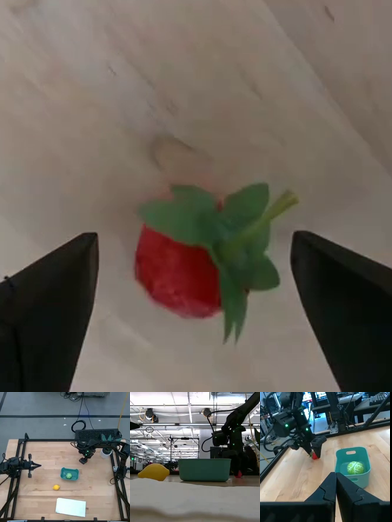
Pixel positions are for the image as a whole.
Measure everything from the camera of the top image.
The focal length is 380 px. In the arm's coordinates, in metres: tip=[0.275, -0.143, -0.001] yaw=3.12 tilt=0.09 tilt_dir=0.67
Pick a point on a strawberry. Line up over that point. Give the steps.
Strawberry: pixel (193, 260)
Where the gripper would land: (193, 246)
Gap right in the image ≈ -0.001 m
Gap up in the image ≈ 0.008 m (as if seen from straight overhead; perspective puts the point's pixel below the landing spot)
Image right, in the arm's axes = (cos(yaw), sin(yaw)) = (cos(3.12), sin(3.12)) = (-1.000, 0.022)
Image up, in the arm's axes = (-sin(yaw), cos(yaw)) = (-0.022, -1.000)
Move = gap right × image right + gap up × image up = -0.001 × (-1.000, 0.022) + 0.008 × (-0.022, -1.000) = (0.001, -0.008) m
Goal = tip + move = (0.275, -0.143) + (0.001, -0.008) = (0.276, -0.151) m
Length of the move = √(0.001² + (-0.008)²) = 0.008 m
Lined up already (within 0.02 m)? 0.008 < 0.02, so yes
